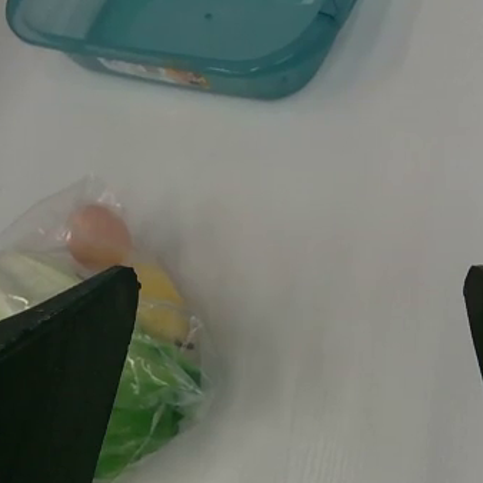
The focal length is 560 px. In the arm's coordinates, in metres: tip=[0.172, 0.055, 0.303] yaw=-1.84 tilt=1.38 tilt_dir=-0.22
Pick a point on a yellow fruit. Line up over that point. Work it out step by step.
Yellow fruit: pixel (159, 285)
Spot straight below the gripper: (389, 420)
Gap right in the picture ≈ -0.162 m
Gap up in the picture ≈ 0.092 m
Picture right, in the arm's axes = (cos(yaw), sin(yaw)) = (cos(-1.84), sin(-1.84)) = (-0.266, -0.964)
Picture up, in the arm's axes = (-sin(yaw), cos(yaw)) = (0.964, -0.266)
Move = gap right × picture right + gap up × picture up = -0.162 × (-0.266, -0.964) + 0.092 × (0.964, -0.266) = (0.132, 0.132) m
New position = tip + move = (0.172, 0.055) + (0.132, 0.132) = (0.304, 0.187) m
Distance to move = √(0.132² + 0.132²) = 0.187 m
Lined up before moving (within 0.02 m)? 0.187 ≥ 0.02, so no
